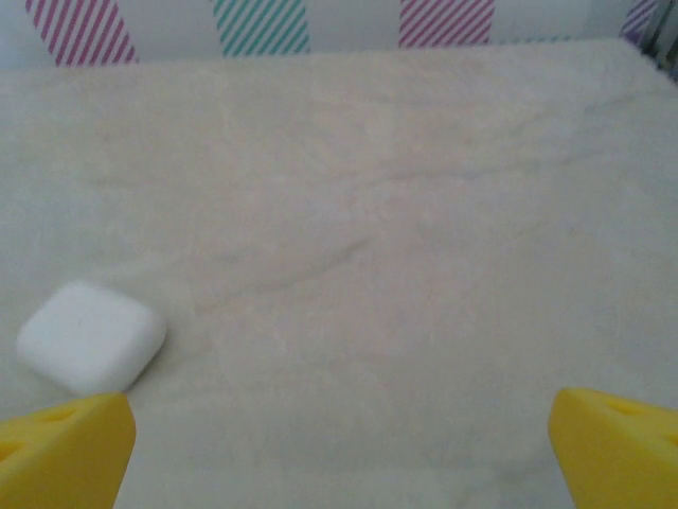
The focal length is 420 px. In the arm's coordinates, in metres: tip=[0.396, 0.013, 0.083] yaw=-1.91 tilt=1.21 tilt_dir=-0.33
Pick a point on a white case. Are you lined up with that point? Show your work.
White case: pixel (92, 335)
Going straight down, the gripper lands at: (349, 496)
Error right in the picture ≈ -0.106 m
Error up in the picture ≈ 0.056 m
Picture right, in the arm's axes = (cos(yaw), sin(yaw)) = (cos(-1.91), sin(-1.91)) = (-0.333, -0.943)
Picture up, in the arm's axes = (-sin(yaw), cos(yaw)) = (0.943, -0.333)
Move = error right × picture right + error up × picture up = -0.106 × (-0.333, -0.943) + 0.056 × (0.943, -0.333) = (0.088, 0.081) m
Goal = tip + move = (0.396, 0.013) + (0.088, 0.081) = (0.484, 0.094) m
Length of the move = √(0.088² + 0.081²) = 0.120 m
Lined up (within 0.02 m)? 0.120 ≥ 0.02, so no
